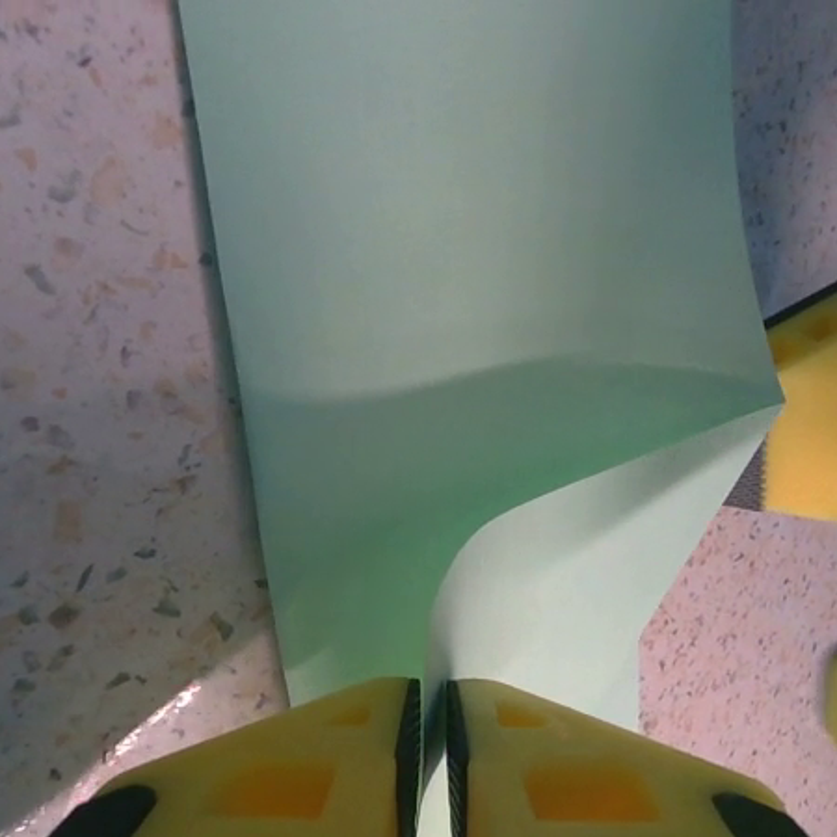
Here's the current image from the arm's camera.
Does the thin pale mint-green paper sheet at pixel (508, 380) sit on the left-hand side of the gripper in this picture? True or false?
False.

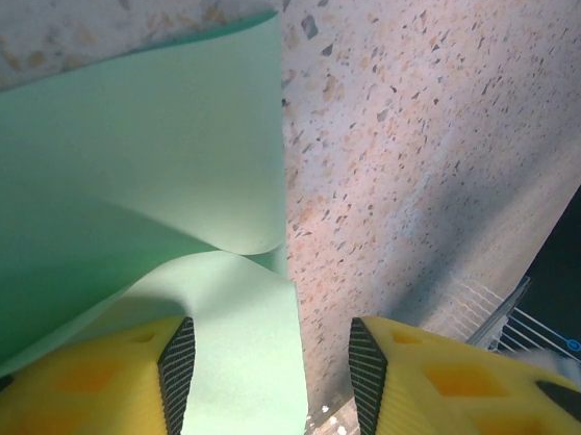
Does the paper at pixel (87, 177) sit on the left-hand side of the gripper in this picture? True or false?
True.

